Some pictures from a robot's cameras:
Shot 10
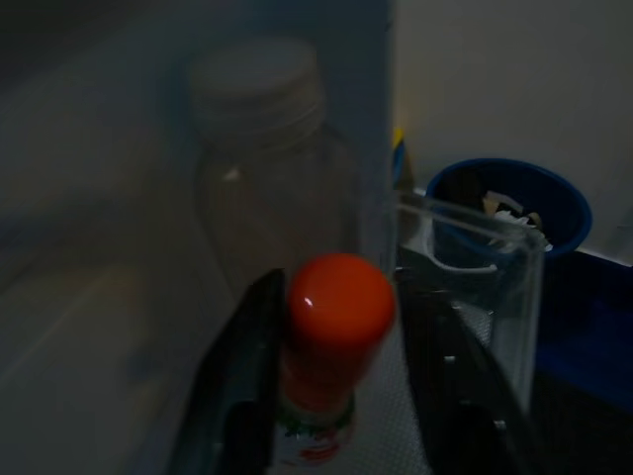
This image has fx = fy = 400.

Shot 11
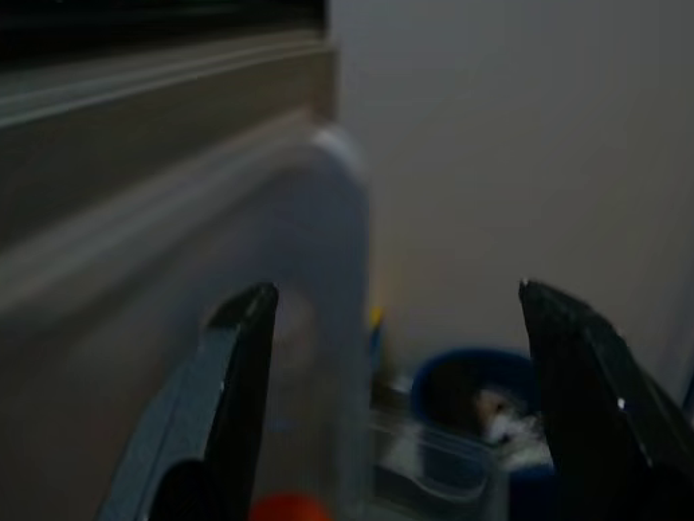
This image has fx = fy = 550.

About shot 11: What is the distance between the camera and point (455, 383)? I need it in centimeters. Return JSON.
{"estimate_cm": 87.5}
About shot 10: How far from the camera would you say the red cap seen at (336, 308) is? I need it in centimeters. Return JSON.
{"estimate_cm": 8.6}
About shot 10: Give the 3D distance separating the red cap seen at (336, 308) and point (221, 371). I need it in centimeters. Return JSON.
{"estimate_cm": 2.7}
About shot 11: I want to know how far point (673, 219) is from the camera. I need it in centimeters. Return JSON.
{"estimate_cm": 74.3}
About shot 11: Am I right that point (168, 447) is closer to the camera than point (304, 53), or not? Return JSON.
{"estimate": true}
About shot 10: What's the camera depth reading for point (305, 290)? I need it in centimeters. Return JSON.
{"estimate_cm": 9.0}
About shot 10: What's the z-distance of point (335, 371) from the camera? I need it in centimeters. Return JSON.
{"estimate_cm": 9.3}
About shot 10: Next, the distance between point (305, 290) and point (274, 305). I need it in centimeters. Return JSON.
{"estimate_cm": 0.8}
